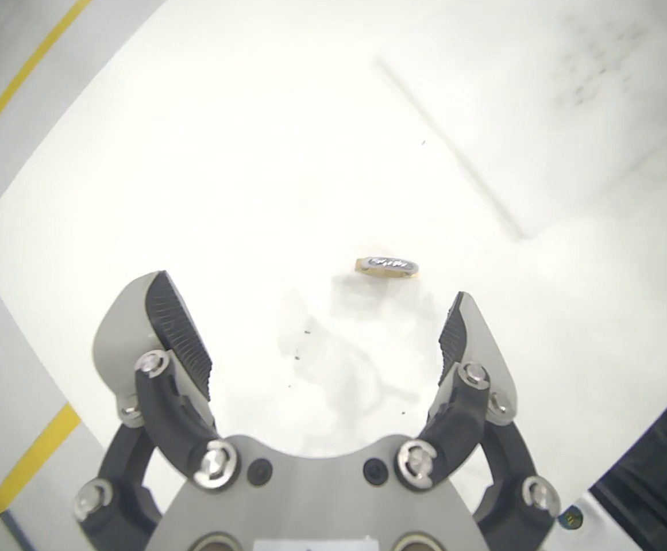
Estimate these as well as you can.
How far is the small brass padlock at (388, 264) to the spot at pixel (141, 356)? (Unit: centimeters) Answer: They're about 13.4 centimetres apart.
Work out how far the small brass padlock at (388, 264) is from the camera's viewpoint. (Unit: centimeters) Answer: It's 17.0 centimetres away.
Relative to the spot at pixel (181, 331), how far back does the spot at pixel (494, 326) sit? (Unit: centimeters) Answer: About 12.7 centimetres.
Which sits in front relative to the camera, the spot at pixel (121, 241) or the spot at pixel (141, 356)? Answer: The spot at pixel (141, 356), I think.
